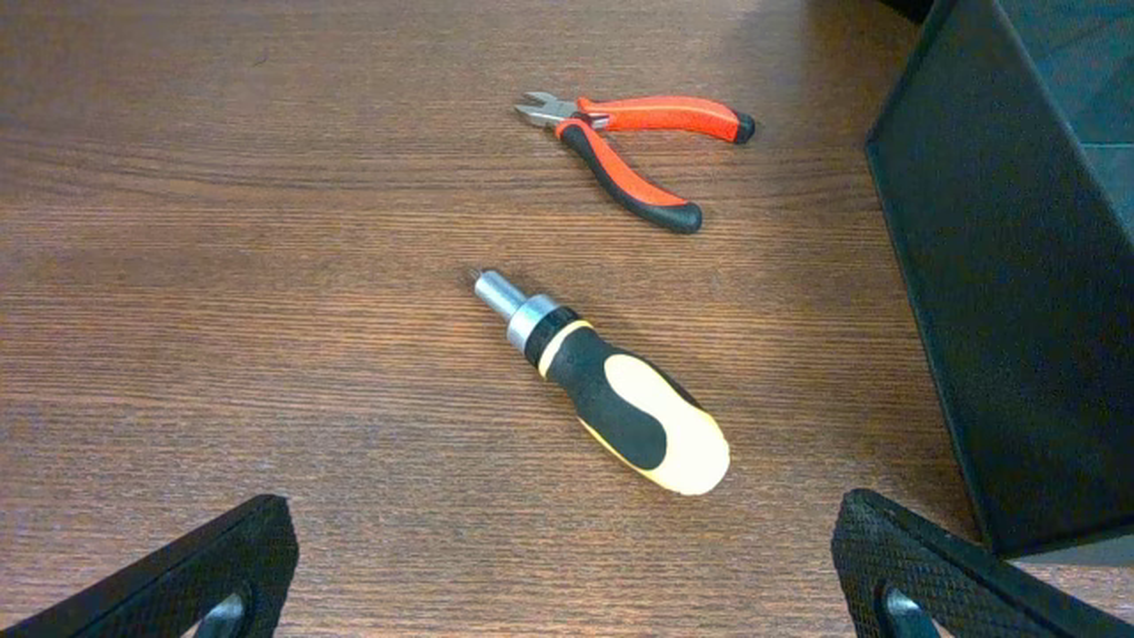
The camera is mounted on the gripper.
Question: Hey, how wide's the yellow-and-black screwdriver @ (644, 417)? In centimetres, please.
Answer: about 2.4 centimetres

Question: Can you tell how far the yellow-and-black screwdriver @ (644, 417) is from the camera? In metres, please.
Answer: about 0.173 metres

